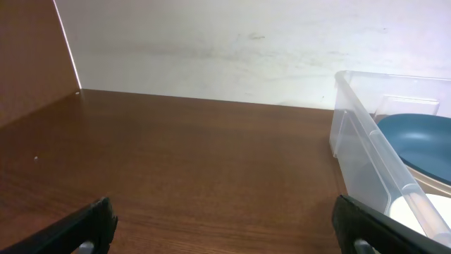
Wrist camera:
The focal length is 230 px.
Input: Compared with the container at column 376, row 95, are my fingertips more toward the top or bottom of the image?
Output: bottom
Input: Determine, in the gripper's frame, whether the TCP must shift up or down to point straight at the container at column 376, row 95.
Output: down
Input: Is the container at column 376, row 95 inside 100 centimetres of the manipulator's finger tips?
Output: yep
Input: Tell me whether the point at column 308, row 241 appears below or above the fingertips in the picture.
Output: below
